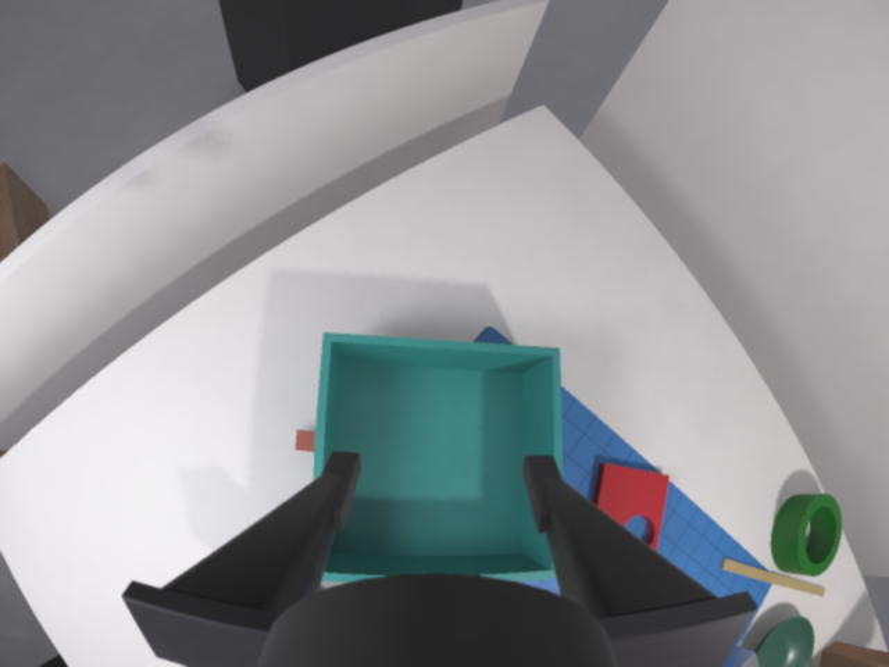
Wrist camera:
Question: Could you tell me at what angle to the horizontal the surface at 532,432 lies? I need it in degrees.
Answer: 90°

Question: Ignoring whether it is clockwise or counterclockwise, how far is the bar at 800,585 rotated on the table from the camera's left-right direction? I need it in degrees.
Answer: 24°

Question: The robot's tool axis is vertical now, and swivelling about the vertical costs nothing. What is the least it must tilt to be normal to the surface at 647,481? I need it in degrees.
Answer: 0°

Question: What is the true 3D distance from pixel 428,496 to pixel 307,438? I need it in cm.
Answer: 12.1 centimeters

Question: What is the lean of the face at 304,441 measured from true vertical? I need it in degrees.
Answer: 90°

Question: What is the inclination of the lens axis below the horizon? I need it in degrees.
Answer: 72°

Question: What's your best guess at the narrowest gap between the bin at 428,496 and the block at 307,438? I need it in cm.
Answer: 0.6 centimeters

